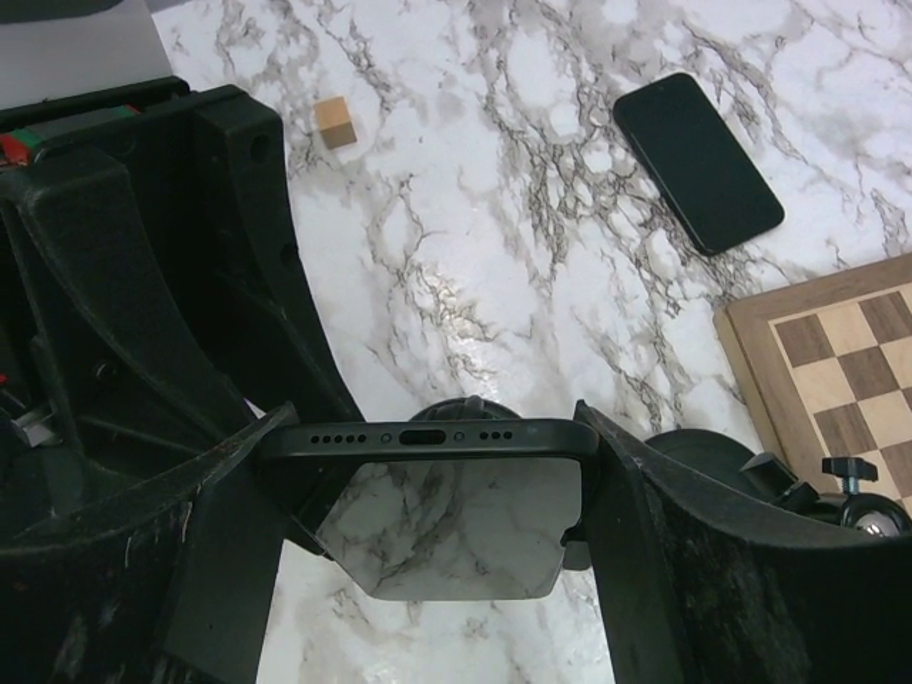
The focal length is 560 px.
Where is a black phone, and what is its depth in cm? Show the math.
Location: (707, 178)
Endpoints: (646, 85), (748, 240)
Size in the image = √((748 - 646)² + (240 - 85)²) = 186 px
True size ≈ 14.8 cm
Distance from the camera = focal length × true size / size in the image = 560 × 14.8 / 186 = 44.6 cm
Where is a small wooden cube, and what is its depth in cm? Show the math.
Location: (334, 121)
Endpoints: (326, 100), (341, 144)
Size in the image = √((341 - 326)² + (144 - 100)²) = 46 px
True size ≈ 3.4 cm
Distance from the camera = focal length × true size / size in the image = 560 × 3.4 / 46 = 41.4 cm
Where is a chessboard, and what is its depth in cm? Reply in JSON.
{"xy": [818, 349], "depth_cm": 36.1}
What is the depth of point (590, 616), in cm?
34.5
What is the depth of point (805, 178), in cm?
42.3
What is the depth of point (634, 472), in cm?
9.7
